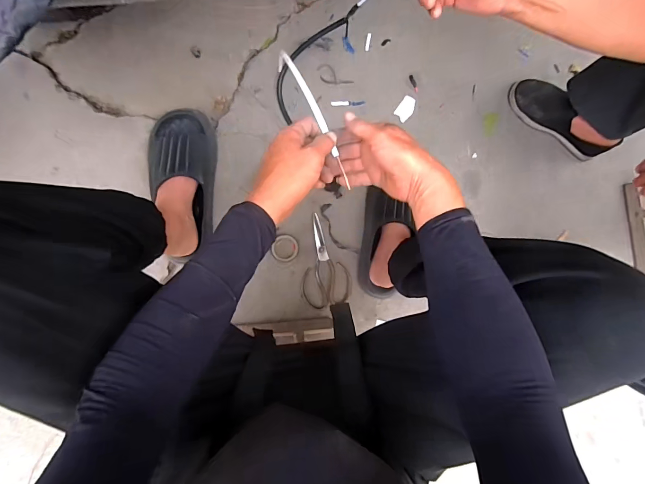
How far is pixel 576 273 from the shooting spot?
1.142 feet

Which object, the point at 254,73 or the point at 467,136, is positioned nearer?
the point at 254,73

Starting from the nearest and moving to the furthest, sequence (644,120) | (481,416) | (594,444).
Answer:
(481,416), (644,120), (594,444)

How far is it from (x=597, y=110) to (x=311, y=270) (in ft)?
2.221

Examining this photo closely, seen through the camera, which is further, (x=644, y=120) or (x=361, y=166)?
(x=644, y=120)

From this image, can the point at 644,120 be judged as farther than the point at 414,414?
Yes

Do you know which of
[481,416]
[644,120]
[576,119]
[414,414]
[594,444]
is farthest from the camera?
[594,444]

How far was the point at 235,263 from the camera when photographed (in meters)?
0.343

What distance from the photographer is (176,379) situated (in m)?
0.300

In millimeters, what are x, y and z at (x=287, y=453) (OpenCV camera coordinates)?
(-29, 172, 283)

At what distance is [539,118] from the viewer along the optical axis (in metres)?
0.811

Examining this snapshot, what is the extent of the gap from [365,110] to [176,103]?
15.55 inches

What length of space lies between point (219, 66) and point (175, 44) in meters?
0.093

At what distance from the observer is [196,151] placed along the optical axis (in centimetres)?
63.5

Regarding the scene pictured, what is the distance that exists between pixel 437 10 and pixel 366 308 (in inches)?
21.80

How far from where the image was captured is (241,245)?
345 millimetres

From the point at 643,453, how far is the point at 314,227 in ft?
3.312

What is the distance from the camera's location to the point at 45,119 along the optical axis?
2.144 ft

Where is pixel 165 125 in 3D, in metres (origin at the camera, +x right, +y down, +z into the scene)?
(-0.302, -0.223, 0.671)

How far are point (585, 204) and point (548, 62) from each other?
35.9 centimetres

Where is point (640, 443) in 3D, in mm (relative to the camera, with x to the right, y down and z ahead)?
(798, 504, 875)

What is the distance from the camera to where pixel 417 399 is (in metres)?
0.468

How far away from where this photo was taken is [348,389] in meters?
0.412
